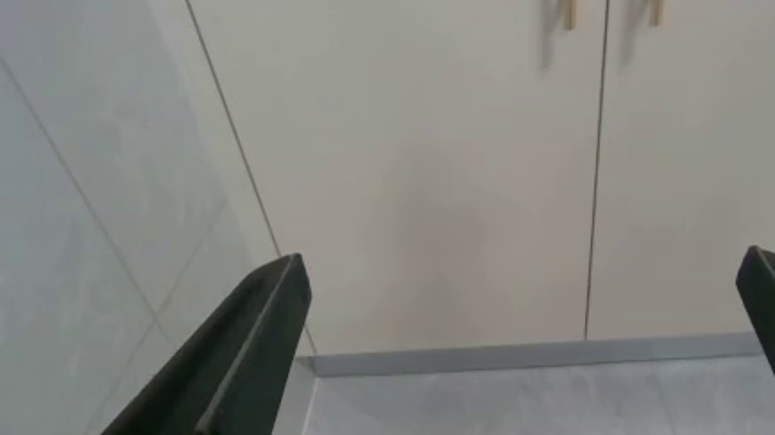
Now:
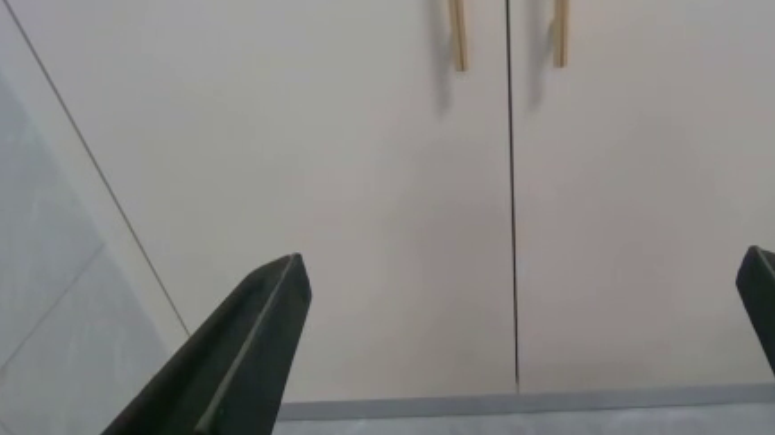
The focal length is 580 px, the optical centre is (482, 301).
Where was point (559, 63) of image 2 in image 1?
[654, 22]
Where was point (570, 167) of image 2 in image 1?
[652, 119]
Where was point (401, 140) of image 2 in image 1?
[506, 95]
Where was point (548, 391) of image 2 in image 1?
[614, 338]
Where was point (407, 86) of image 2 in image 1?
[516, 45]
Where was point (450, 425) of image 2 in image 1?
[516, 376]
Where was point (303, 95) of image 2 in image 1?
[424, 54]
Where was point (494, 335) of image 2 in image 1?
[570, 282]
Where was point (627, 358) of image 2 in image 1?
[688, 305]
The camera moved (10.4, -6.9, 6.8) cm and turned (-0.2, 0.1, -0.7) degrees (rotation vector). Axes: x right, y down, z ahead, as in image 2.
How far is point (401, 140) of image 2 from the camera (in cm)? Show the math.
Same point in image 1: (506, 95)
Lens distortion: small
Corrected for the turn = (506, 95) rotated by (0.2, -0.1, 0.7) degrees = (508, 93)
Disparity in x = 508 - 401 = 107 px
Pixels from centre = 508 - 482 = 26 px
Depth = (focal length × move right - pixels from centre × move ahead) / disparity = (580 × 10.4 - 26 × 6.8) / 107 = (6032 - 176.8) / 107 = 5855.2 / 107 = 54.7 cm
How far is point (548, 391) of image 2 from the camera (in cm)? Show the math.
Same point in image 1: (614, 338)
Lens distortion: small
Corrected for the turn = (614, 338) rotated by (0.2, -0.1, 0.7) degrees = (612, 338)
Disparity in x = 612 - 548 = 64 px
Pixels from centre = 612 - 482 = 130 px
Depth = (focal length × move right - pixels from centre × move ahead) / disparity = (580 × 10.4 - 130 × 6.8) / 64 = (6032 - 884) / 64 = 5148 / 64 = 80.4 cm
